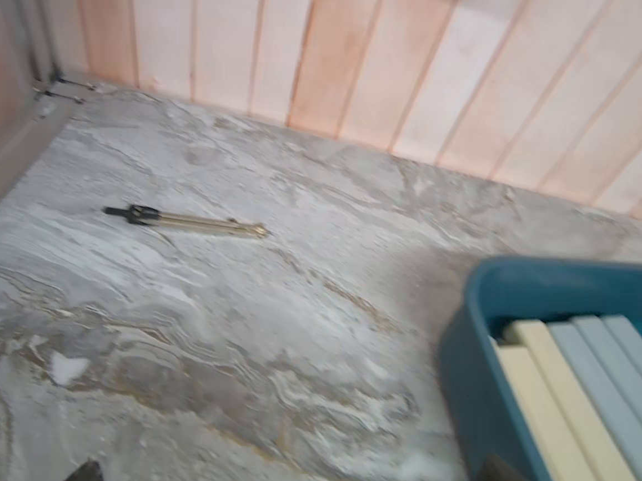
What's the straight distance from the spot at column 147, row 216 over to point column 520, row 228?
About 37.7 cm.
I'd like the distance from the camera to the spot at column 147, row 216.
About 29.2 cm.
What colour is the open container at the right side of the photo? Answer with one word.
Teal
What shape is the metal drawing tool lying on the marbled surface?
long and thin
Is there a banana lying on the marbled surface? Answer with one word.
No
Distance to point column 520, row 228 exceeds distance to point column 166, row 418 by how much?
About 21.3 cm.
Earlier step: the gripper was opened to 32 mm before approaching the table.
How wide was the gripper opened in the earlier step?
32 mm
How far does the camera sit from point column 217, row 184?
About 34.3 cm.
